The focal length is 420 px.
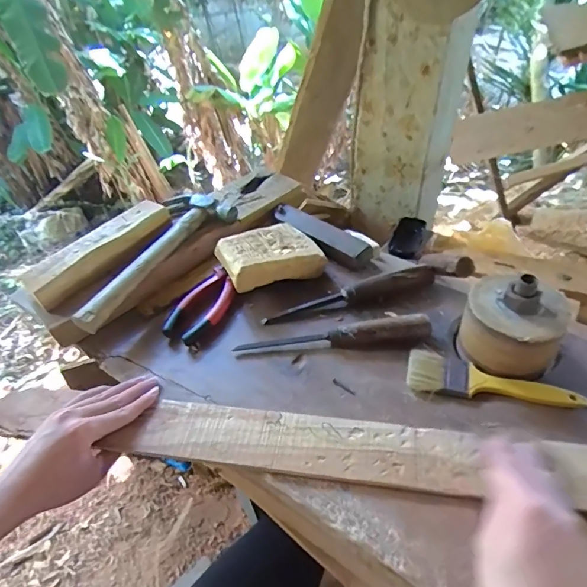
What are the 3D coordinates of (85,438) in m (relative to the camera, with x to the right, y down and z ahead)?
(-0.207, 0.144, 0.421)

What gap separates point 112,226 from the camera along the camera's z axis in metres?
0.639

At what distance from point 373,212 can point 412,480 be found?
24.81 inches

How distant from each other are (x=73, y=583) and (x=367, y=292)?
107.4 cm

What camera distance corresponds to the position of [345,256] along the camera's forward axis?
610 millimetres

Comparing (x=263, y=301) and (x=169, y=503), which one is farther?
(x=169, y=503)

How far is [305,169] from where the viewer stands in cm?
106.5

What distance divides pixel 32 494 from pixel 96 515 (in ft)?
3.047

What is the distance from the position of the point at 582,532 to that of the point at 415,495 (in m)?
0.128

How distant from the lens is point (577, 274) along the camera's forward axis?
0.623 metres

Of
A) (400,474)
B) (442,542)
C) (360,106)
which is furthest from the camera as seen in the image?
(360,106)

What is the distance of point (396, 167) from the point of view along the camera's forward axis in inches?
31.90

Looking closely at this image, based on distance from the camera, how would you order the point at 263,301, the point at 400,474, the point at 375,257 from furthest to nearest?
the point at 375,257 → the point at 263,301 → the point at 400,474

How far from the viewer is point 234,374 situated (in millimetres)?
519

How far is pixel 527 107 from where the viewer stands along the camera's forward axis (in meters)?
1.690

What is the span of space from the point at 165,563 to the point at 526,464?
3.213 feet

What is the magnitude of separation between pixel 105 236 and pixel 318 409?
0.402 m

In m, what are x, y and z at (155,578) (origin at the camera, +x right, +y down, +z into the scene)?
(-0.333, 0.690, 1.025)

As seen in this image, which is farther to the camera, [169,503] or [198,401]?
[169,503]

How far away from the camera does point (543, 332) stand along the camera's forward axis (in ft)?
1.400

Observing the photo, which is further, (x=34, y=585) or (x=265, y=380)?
(x=34, y=585)

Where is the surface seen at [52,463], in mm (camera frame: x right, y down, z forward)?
(-233, 163, 408)

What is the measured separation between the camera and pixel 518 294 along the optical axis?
44.2cm
